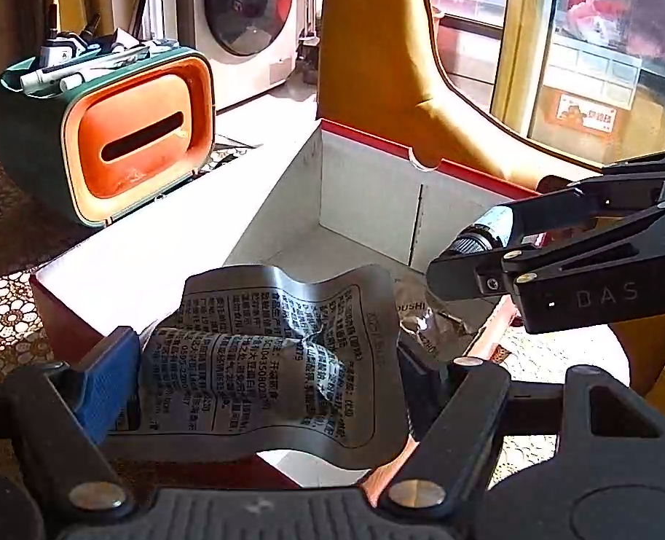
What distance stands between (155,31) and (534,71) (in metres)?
1.161

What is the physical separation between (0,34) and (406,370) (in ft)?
5.585

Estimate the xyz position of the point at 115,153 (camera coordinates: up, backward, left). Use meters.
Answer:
(0.100, -0.441, 0.188)

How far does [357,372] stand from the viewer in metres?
0.136

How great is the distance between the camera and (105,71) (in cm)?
41.4

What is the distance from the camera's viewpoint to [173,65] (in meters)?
0.458

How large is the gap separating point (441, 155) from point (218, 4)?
134.1 cm

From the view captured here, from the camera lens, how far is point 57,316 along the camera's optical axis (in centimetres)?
26.3

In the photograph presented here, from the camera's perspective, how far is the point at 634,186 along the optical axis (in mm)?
216

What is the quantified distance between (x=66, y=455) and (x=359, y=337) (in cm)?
8.6

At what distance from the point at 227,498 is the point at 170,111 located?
47.3 centimetres

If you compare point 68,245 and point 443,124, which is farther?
point 443,124

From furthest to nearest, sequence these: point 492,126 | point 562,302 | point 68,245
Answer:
point 492,126 > point 68,245 > point 562,302

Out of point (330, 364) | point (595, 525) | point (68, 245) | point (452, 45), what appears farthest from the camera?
point (452, 45)

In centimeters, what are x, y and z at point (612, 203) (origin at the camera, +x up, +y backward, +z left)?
(2.7, -22.9, -13.2)

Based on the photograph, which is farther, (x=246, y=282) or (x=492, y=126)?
(x=492, y=126)

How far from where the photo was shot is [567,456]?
0.070 metres

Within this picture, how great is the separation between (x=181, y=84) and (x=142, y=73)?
56mm

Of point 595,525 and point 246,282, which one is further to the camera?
point 246,282

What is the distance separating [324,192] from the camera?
483 millimetres

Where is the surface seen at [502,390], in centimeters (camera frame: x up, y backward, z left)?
(-2.2, -9.4, -3.1)

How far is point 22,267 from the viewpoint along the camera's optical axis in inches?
16.94

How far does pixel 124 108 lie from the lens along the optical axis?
0.431 metres
